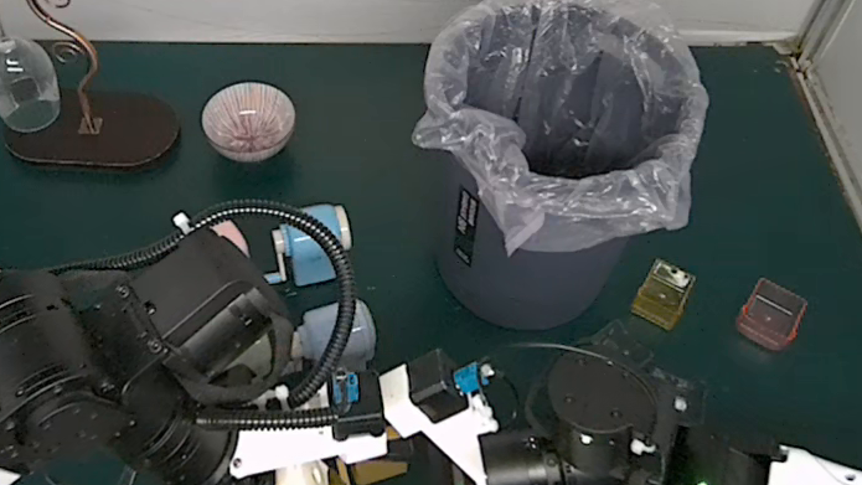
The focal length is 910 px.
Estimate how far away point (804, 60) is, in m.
1.27
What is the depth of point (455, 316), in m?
0.99
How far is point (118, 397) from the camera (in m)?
0.41
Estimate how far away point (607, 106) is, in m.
0.91
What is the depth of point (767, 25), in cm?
124.5
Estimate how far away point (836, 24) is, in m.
1.21
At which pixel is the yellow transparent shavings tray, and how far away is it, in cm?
(664, 293), 99.5 cm
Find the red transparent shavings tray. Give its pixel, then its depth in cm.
(772, 316), 97.5 cm
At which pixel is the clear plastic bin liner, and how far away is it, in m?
(567, 112), 0.973 m
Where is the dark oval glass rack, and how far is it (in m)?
(135, 132), 1.133 m
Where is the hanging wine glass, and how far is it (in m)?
(19, 82), 0.914 m
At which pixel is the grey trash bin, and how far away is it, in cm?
(485, 287), 98.0 cm
